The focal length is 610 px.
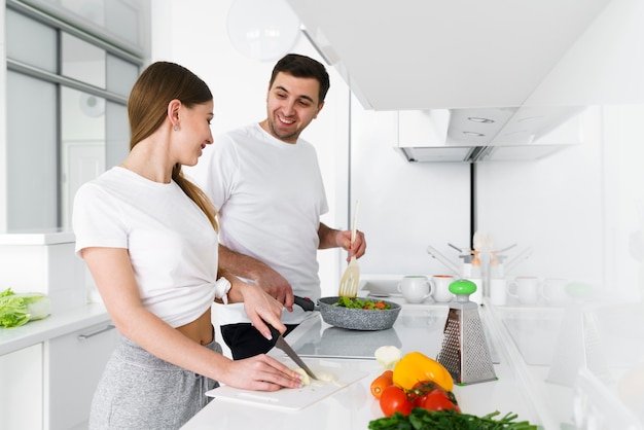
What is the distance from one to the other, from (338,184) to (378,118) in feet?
1.33

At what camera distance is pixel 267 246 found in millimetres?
2031

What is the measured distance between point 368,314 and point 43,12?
345cm

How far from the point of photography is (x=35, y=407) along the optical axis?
7.14ft

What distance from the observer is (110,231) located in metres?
1.21

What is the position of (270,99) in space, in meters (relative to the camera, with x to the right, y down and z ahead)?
(-0.17, -0.39, 2.05)

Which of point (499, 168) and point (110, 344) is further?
point (110, 344)

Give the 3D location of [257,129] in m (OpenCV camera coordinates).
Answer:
(-0.22, -0.30, 2.12)

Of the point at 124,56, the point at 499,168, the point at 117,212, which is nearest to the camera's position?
the point at 117,212

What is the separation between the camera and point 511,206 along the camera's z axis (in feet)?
4.85

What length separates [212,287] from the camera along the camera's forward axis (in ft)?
4.70

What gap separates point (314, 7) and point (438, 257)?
1.98 m

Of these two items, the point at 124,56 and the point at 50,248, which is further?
the point at 124,56

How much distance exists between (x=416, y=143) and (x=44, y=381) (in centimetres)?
160

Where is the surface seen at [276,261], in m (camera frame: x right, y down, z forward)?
(-0.15, 0.16, 2.04)

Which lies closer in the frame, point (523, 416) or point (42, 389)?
point (523, 416)

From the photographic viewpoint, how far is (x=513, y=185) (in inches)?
55.0

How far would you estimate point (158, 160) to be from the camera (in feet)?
4.47

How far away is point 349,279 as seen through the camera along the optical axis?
1936 mm

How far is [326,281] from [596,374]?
3280 millimetres

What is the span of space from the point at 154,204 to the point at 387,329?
774 mm

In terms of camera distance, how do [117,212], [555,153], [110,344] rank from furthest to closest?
[110,344] → [117,212] → [555,153]

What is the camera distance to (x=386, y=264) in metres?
3.23
